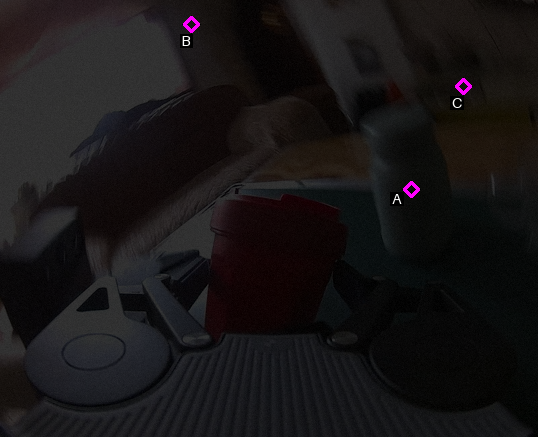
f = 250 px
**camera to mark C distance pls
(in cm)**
The camera is 104.9 cm from mark C.

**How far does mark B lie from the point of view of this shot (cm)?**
Looks like 180.8 cm.

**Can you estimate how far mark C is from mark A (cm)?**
I'd say 161.0 cm.

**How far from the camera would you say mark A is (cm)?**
The depth is 18.0 cm.

